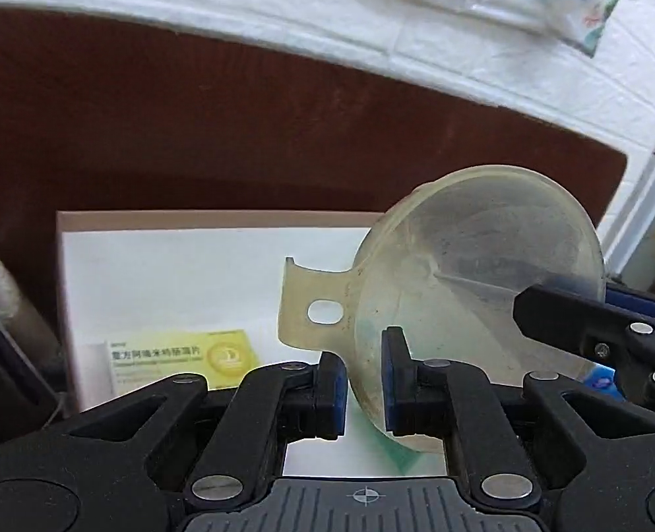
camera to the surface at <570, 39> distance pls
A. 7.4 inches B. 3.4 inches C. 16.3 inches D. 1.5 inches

C

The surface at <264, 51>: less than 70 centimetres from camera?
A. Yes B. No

A

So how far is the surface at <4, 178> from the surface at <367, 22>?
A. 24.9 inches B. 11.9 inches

B

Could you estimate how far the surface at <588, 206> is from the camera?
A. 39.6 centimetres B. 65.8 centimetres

B

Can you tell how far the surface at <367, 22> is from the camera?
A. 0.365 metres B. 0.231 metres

A

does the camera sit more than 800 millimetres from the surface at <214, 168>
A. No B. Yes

A

